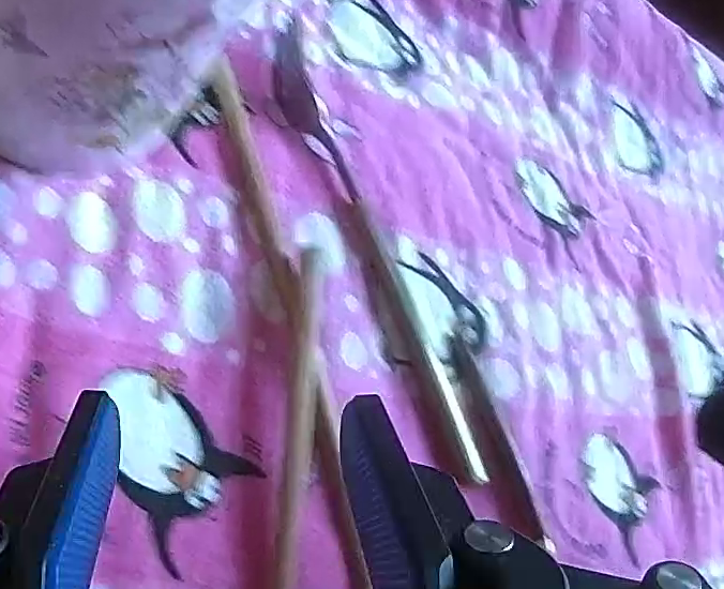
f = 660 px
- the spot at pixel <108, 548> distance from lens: 16.1 cm
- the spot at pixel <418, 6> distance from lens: 32.7 cm
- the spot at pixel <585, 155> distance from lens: 36.2 cm
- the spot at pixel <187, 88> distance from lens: 19.3 cm
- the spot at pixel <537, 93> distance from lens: 36.0 cm
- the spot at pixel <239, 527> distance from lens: 18.3 cm
